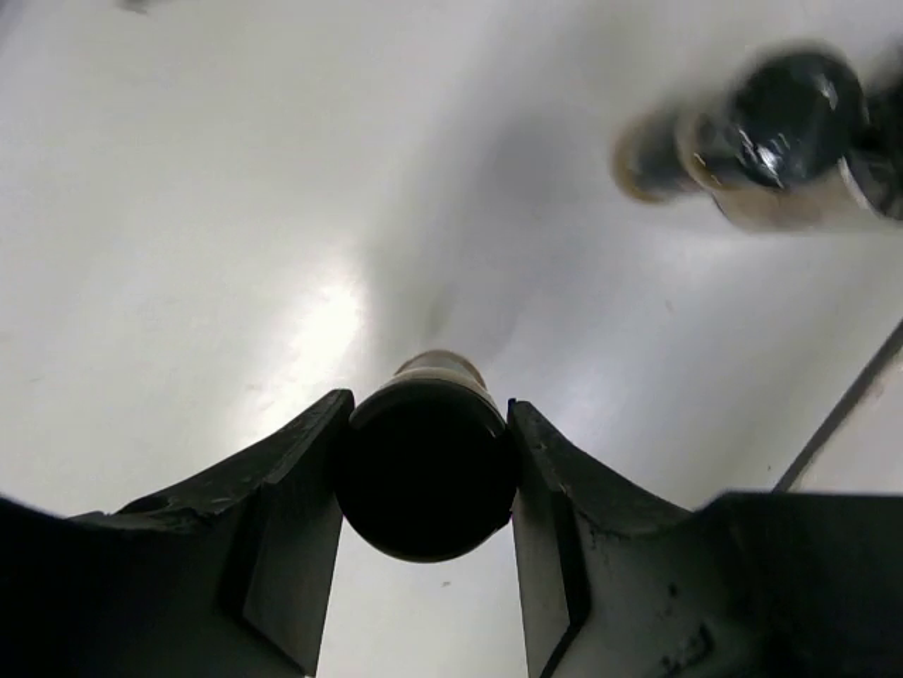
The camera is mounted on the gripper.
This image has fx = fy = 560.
<question>The short dark-lidded jar at x=423, y=488: how wide (centimetres)? Roughly is fine.</question>
<answer>~4 cm</answer>
<question>What's the camera's distance to the short dark-lidded jar at x=423, y=488 (centimetres)? Roughly is fine.</question>
<answer>~12 cm</answer>
